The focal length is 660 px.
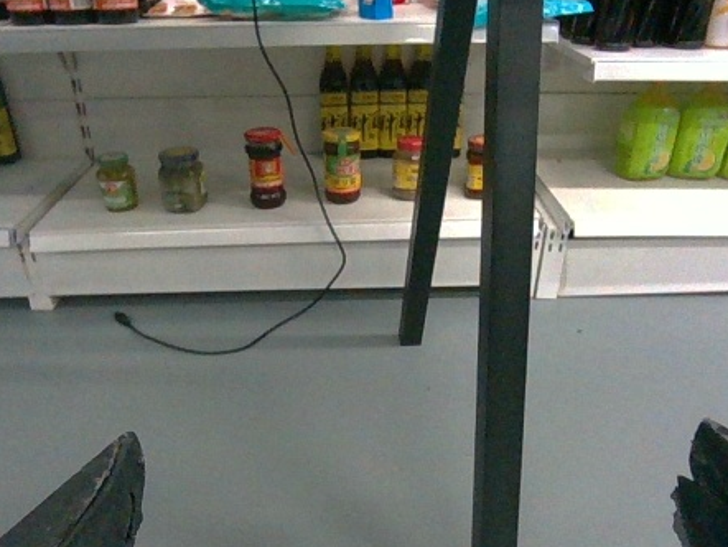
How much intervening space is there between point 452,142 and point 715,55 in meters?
0.605

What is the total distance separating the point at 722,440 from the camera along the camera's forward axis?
9.2 cm

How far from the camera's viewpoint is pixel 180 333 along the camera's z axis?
3.792ft

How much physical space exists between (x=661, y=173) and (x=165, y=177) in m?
0.965

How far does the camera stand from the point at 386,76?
1.377 m

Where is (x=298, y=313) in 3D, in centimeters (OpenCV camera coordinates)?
(-12.0, 7.5, 121.5)

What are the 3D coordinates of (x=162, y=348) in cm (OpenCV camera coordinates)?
(-34.5, 12.8, 111.5)

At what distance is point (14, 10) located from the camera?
1.052m

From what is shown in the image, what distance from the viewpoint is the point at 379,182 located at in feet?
4.312

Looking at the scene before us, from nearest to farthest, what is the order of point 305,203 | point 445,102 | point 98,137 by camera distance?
point 445,102, point 305,203, point 98,137

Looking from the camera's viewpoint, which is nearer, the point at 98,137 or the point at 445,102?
the point at 445,102

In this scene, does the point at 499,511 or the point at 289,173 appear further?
the point at 289,173

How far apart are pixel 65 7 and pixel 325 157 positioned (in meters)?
0.480

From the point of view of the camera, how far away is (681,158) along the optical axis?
133.3 cm

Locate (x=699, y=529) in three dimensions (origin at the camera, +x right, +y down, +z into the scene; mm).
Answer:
(49, 37, 94)

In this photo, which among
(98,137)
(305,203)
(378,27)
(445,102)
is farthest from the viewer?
(98,137)

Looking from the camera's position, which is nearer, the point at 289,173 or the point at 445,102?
the point at 445,102

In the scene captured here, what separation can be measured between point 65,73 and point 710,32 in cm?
126.2

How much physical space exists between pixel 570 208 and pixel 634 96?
0.426 m

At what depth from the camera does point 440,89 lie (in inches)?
31.55

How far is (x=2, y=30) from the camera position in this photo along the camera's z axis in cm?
99.9

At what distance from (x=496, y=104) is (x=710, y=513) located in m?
0.469

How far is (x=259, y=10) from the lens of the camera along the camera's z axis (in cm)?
104.2
